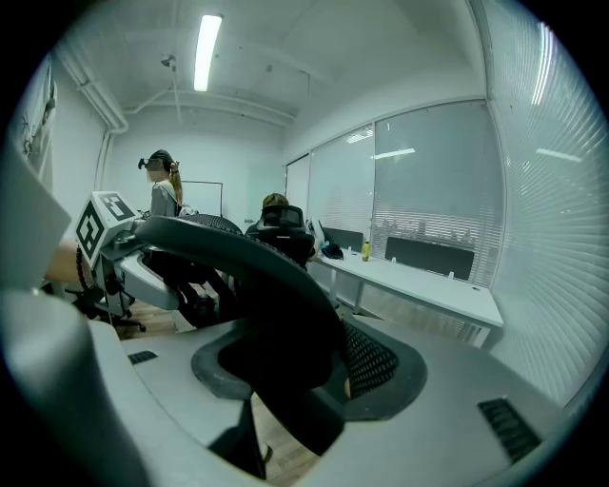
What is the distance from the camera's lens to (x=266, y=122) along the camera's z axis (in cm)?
268.2

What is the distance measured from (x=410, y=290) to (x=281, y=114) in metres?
3.722

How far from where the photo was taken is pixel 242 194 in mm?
2828

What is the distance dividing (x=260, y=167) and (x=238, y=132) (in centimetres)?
94.5

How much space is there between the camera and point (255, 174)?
2.874 meters

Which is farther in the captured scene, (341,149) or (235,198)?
(235,198)

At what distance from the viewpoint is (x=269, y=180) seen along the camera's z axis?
3047mm

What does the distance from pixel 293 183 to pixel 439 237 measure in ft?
8.640

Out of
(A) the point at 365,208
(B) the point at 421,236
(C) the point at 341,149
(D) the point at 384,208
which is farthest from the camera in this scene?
(C) the point at 341,149

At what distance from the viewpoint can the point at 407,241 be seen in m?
1.200

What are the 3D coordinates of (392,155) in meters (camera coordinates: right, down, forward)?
(0.894, -0.929, 1.239)

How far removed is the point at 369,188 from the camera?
150.9cm

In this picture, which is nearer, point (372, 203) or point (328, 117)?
point (372, 203)

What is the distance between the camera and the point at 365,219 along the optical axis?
5.218ft

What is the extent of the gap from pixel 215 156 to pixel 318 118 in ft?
7.012

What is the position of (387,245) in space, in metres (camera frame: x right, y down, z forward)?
(0.829, 0.019, 1.369)

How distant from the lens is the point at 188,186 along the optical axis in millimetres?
1992

